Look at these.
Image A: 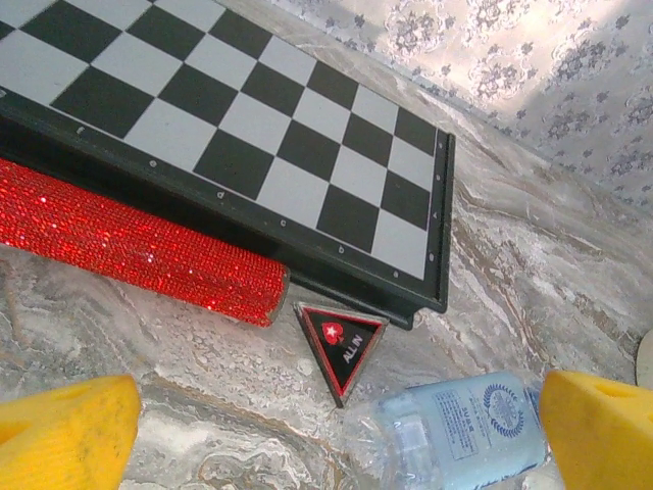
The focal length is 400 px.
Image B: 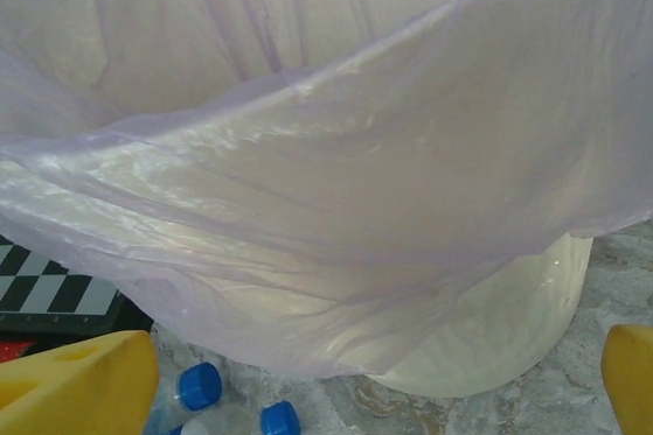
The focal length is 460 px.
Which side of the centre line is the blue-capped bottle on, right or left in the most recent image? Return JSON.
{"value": "left"}
